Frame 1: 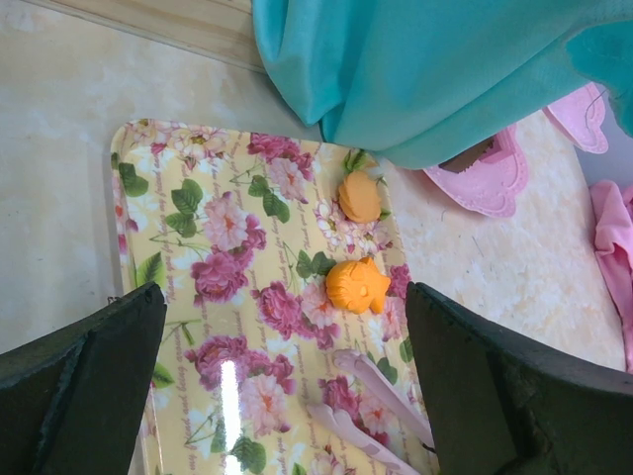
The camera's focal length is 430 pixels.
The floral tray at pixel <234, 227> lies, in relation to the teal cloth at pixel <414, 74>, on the left side of it in the image.
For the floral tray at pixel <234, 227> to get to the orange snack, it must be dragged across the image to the right.
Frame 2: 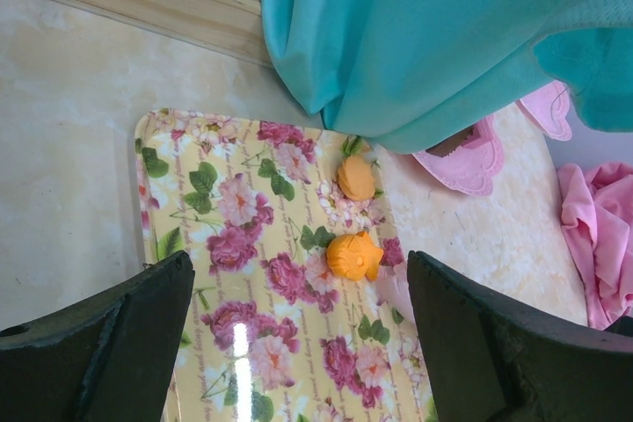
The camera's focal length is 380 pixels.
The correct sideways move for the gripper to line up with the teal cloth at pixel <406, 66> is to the right.
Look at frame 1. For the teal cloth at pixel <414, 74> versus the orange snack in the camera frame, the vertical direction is up.
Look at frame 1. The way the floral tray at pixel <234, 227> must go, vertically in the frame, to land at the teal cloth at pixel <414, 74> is up.
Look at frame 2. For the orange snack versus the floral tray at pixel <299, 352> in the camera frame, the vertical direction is up.
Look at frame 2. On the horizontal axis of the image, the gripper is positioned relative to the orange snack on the left.
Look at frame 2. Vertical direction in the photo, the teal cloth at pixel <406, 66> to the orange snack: down.
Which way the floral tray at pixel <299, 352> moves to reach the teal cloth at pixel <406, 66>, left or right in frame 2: right.
